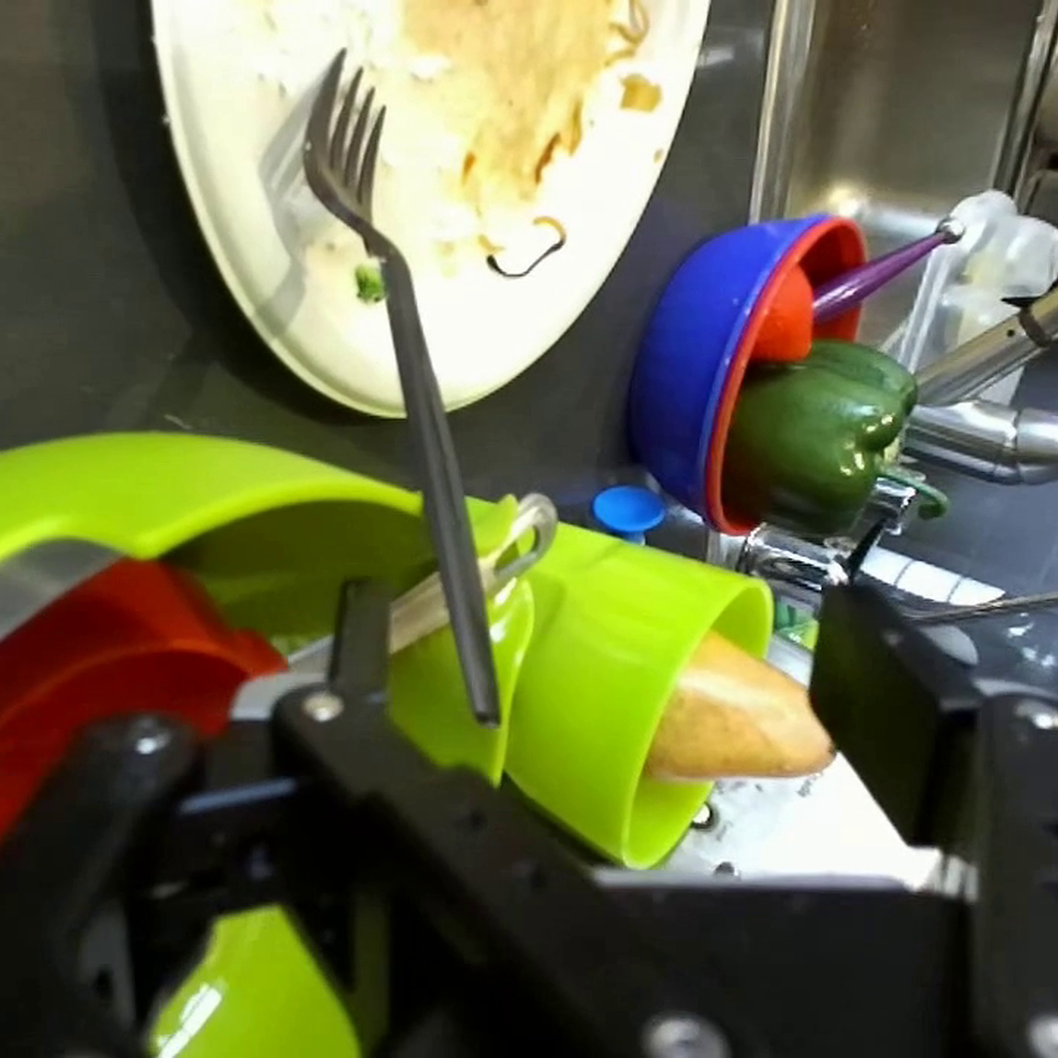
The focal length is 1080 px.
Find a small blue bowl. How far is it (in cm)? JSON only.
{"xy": [714, 303], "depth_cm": 41.6}
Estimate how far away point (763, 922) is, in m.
0.092
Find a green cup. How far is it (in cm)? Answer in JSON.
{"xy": [629, 600], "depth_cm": 28.1}
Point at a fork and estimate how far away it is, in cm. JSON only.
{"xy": [341, 134], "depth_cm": 24.7}
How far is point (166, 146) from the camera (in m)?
0.224
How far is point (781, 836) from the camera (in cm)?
32.7
